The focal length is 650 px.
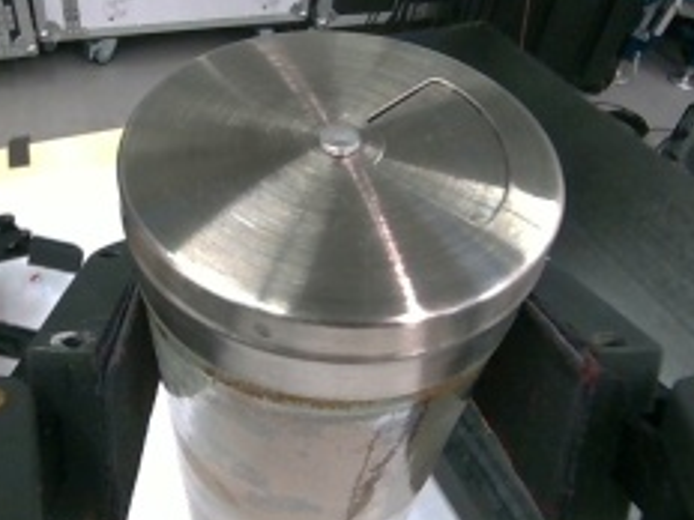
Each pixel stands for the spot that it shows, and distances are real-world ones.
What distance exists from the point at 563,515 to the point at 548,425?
10 mm

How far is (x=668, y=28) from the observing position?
2.454m

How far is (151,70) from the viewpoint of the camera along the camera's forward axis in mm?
1936

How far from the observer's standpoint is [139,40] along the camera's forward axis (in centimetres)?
204.8

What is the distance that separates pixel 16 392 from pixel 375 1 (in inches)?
89.40

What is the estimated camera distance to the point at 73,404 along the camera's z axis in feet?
0.214

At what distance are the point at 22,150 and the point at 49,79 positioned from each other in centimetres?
138.3

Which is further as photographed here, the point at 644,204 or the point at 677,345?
the point at 644,204

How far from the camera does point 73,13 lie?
1.772 meters

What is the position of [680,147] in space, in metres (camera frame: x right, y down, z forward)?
(0.742, -0.254, 1.583)

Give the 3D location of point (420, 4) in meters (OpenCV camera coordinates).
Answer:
(0.237, -0.853, 2.206)

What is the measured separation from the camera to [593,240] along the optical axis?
0.298m

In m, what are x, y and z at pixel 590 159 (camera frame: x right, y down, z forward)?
(0.119, -0.050, 0.342)

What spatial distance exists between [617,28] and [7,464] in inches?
91.91

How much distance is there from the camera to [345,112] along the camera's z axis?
66 mm

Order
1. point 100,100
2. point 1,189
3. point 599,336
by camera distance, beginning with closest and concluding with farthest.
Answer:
point 599,336
point 1,189
point 100,100

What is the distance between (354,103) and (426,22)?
2.341 m

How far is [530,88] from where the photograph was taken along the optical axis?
0.385 m

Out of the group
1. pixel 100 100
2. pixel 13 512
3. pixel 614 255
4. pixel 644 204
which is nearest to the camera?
pixel 13 512

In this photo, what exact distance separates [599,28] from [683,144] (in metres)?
0.685

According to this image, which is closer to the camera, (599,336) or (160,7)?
(599,336)

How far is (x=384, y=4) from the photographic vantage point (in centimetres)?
217.9

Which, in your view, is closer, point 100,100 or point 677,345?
point 677,345
